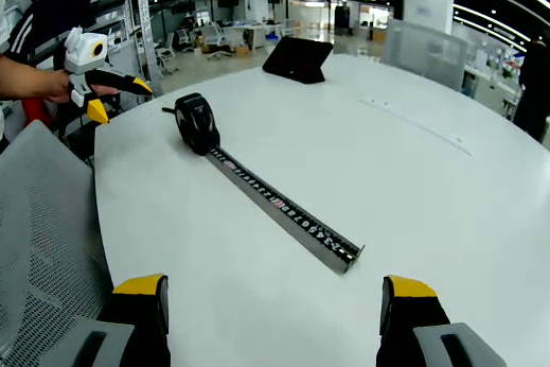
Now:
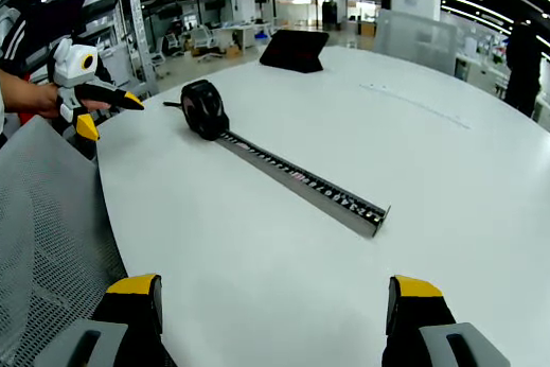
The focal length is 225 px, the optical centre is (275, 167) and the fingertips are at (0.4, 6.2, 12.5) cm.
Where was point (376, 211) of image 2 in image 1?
[350, 248]
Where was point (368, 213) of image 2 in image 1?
[341, 249]
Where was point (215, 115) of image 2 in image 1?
[206, 130]
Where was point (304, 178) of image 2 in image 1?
[284, 206]
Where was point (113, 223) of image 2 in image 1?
[104, 231]
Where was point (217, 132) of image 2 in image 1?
[208, 146]
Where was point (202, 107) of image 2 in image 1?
[193, 122]
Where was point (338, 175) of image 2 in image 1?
[320, 204]
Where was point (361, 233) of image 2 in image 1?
[334, 269]
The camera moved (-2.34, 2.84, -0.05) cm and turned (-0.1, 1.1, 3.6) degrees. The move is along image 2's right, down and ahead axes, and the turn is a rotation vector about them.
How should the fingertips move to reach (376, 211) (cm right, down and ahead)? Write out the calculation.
Match in image 1: (350, 248)
Lens distortion: too large to triangulate
Depth ~ 19.0 cm
Right of the camera ~ 9.4 cm
Down from the camera ~ 4.1 cm
From the fingertips = (right, down, depth) - fingertips = (9.4, 4.1, 19.0) - (0.4, 6.2, 12.5) = (9.0, -2.1, 6.5) cm
Is that point where the fingertips would close? no
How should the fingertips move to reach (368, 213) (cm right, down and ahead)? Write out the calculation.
Match in image 1: (341, 249)
Lens distortion: too large to triangulate
Depth ~ 19.1 cm
Right of the camera ~ 8.5 cm
Down from the camera ~ 4.3 cm
From the fingertips = (right, down, depth) - fingertips = (8.5, 4.3, 19.1) - (0.4, 6.2, 12.5) = (8.1, -1.9, 6.6) cm
Is that point where the fingertips would close? no
